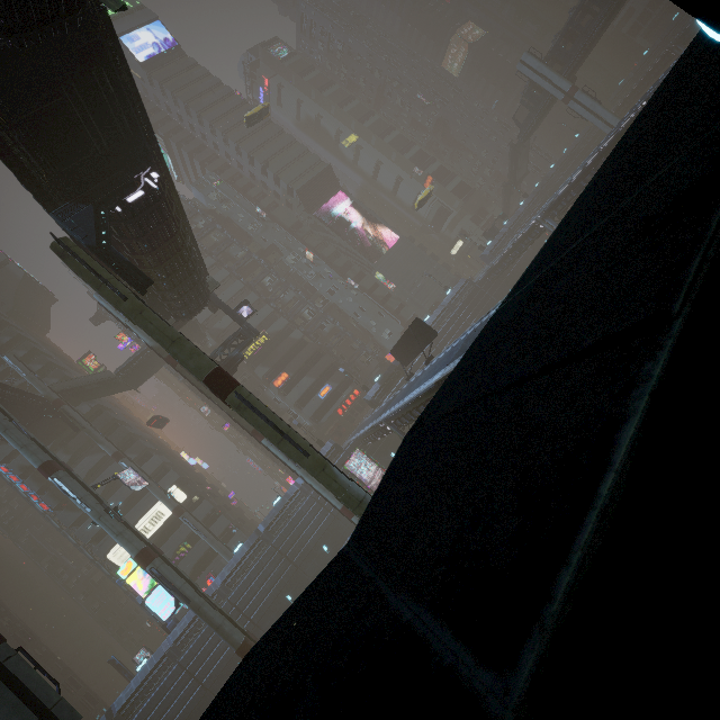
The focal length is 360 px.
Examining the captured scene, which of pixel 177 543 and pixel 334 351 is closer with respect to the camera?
pixel 177 543

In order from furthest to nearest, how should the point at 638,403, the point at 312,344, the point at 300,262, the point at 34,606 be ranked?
the point at 34,606, the point at 300,262, the point at 312,344, the point at 638,403

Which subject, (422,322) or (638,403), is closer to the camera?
(638,403)

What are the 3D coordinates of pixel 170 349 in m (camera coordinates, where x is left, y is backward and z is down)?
(7.03, -13.36, -0.40)

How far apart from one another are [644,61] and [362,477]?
9760 centimetres

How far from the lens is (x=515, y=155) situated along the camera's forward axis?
61.8 metres

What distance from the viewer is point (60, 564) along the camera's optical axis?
210ft

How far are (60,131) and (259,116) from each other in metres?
41.9

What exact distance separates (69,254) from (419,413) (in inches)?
750

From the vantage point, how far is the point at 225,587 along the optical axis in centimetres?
3516

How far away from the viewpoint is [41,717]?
10.3 m

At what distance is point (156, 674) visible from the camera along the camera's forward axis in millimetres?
32188

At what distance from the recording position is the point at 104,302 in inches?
1139

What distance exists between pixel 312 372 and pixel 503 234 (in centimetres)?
3685

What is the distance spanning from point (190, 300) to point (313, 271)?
38.1 meters

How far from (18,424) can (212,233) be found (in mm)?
43823

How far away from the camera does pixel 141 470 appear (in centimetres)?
3991

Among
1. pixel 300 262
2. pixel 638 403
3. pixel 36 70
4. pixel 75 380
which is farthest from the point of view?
pixel 300 262

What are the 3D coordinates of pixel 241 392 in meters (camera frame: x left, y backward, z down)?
(4.37, -13.25, 1.18)

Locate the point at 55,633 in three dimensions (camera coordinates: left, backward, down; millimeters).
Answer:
(61813, -73125, 55644)

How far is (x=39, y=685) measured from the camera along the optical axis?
11.0 m

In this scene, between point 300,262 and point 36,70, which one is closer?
point 36,70

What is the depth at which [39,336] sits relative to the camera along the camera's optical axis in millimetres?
59562
